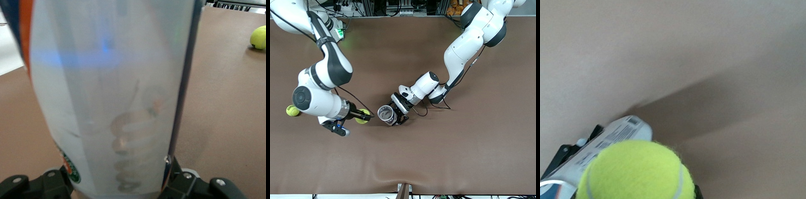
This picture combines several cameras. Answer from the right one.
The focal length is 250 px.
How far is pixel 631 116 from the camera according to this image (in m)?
0.351

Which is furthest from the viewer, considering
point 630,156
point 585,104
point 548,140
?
point 548,140

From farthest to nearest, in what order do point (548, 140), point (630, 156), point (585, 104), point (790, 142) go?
point (548, 140)
point (585, 104)
point (790, 142)
point (630, 156)

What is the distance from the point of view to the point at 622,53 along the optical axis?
35.5 centimetres

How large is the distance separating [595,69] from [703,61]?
0.161 metres

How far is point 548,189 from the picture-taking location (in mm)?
195

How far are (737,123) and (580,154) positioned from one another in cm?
22.8

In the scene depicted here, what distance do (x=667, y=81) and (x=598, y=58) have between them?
11.0 centimetres

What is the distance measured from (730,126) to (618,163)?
10.36 inches

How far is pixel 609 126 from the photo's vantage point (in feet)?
1.050

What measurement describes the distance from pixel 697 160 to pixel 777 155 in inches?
4.62

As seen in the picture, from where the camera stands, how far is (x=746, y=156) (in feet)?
1.238

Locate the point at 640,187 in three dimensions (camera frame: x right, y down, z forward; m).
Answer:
(-0.016, 0.043, 0.118)

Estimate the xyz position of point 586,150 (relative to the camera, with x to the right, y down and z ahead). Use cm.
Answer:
(-8.5, 5.0, 23.3)

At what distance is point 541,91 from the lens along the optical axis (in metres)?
0.388

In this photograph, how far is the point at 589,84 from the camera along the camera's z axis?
14.72 inches

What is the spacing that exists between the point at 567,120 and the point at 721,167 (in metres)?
0.264

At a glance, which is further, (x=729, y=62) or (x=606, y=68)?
(x=606, y=68)

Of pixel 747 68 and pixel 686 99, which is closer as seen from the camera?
pixel 747 68

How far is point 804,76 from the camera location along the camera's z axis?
33.0 centimetres

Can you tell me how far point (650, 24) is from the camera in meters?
0.338

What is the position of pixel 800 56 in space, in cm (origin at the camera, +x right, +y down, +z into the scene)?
(16.1, -5.5, 32.4)

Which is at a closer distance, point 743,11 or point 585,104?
point 743,11
